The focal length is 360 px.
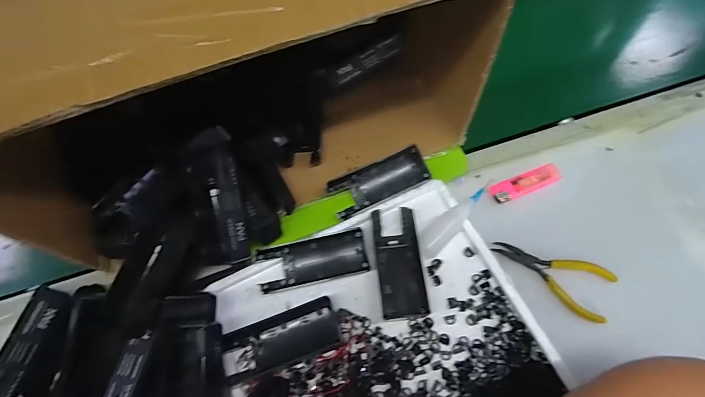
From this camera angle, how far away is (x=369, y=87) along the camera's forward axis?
1.416 ft

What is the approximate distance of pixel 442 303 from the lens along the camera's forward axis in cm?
35.0

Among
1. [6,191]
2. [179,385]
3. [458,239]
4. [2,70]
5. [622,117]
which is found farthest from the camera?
[622,117]

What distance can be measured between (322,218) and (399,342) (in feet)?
0.481

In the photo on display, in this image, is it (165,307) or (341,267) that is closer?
(165,307)

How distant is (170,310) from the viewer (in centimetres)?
31.6

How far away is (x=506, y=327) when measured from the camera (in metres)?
0.337

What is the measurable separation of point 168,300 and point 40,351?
14.7 cm

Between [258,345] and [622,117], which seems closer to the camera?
[258,345]

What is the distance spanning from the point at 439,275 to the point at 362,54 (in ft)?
0.856

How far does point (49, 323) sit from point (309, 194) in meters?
0.275

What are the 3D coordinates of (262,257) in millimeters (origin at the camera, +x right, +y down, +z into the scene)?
(-89, 58, 359)

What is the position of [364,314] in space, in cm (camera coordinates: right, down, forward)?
(1.2, 11.2, 34.9)

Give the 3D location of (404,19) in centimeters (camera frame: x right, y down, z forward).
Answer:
(5.7, -19.7, 39.9)

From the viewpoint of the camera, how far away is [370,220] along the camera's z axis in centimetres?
36.3

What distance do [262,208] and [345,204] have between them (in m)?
0.090

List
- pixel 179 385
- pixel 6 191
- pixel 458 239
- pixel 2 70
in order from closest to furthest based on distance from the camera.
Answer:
1. pixel 2 70
2. pixel 6 191
3. pixel 179 385
4. pixel 458 239

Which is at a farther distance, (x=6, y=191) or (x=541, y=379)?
(x=541, y=379)

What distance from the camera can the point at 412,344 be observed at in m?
0.336

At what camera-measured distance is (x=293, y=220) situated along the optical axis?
393 millimetres

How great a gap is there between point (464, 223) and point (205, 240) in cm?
26.0

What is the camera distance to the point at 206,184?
362 mm

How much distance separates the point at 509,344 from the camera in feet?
1.083
